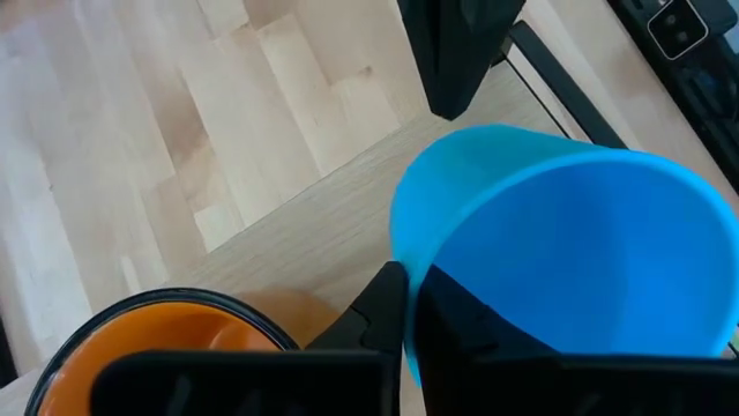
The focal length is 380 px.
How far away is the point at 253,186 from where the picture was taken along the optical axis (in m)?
0.38

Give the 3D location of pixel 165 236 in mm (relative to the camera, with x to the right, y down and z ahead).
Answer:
(-211, 25, 379)

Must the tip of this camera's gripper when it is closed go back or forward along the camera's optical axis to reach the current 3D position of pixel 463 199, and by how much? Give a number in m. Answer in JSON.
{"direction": "back", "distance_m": 0.021}

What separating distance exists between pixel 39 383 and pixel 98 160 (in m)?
0.36

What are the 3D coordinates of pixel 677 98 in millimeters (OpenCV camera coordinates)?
(271, -101, 329)

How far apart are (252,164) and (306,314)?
0.21m

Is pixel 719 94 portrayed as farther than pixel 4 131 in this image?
No

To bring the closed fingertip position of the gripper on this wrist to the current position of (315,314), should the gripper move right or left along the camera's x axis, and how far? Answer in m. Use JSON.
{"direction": "left", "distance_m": 0.043}

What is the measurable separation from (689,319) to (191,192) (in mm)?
397

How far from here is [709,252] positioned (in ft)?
0.33

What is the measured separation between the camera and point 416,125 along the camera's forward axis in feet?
0.74

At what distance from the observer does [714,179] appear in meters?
0.32

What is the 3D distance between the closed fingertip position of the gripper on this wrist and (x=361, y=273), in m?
0.11

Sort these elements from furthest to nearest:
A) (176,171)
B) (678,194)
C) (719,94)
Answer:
(176,171) → (719,94) → (678,194)

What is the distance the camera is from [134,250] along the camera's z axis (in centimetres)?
38.1

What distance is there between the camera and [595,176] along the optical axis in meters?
0.13

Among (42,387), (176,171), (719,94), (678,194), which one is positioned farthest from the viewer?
(176,171)

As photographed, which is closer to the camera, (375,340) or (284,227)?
(375,340)

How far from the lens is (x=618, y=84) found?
34.2 cm

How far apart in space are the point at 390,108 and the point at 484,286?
0.853 feet

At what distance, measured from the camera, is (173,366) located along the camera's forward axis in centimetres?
3.4

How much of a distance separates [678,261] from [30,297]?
0.54m

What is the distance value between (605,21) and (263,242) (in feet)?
1.22

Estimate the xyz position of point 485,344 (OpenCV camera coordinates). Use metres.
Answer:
(0.018, 0.021, 0.059)

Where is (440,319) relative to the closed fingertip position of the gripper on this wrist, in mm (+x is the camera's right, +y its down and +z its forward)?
(3, 1, -40)

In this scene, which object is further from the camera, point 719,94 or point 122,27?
point 122,27

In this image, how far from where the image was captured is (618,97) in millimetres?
341
